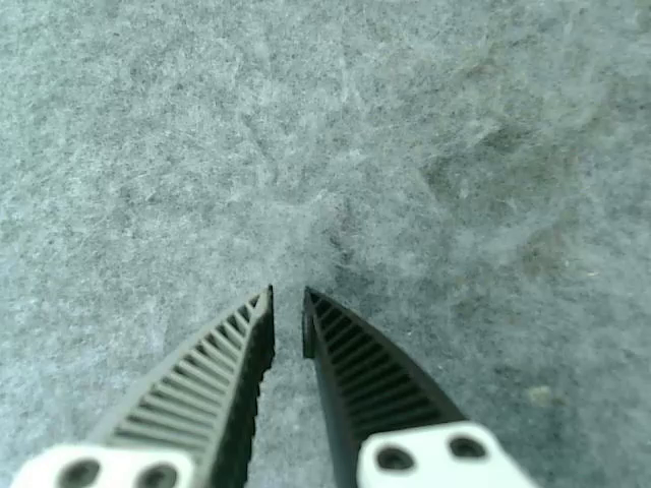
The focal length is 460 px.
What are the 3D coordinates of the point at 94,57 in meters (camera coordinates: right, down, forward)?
(-0.074, -0.061, 0.153)

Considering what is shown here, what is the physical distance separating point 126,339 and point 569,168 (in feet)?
0.481

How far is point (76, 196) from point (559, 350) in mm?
156

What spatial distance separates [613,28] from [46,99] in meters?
0.187

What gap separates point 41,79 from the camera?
15.3 centimetres

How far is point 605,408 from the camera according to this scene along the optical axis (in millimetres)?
136

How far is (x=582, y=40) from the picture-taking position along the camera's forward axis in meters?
0.151

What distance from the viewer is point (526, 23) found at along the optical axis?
0.152m

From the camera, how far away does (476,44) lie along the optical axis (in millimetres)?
152

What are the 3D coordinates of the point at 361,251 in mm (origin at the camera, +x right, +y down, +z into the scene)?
(13, 3, 143)

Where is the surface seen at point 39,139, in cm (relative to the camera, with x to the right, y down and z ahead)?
(-9.1, -3.3, 15.0)

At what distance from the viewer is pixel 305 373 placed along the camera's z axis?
0.457 feet

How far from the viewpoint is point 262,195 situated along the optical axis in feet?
0.480

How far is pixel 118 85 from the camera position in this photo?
152 millimetres

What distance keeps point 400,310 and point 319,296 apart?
0.026m

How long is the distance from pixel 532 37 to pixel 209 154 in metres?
0.112

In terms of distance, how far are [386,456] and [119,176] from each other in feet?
0.385

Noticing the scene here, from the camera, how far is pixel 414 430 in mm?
85
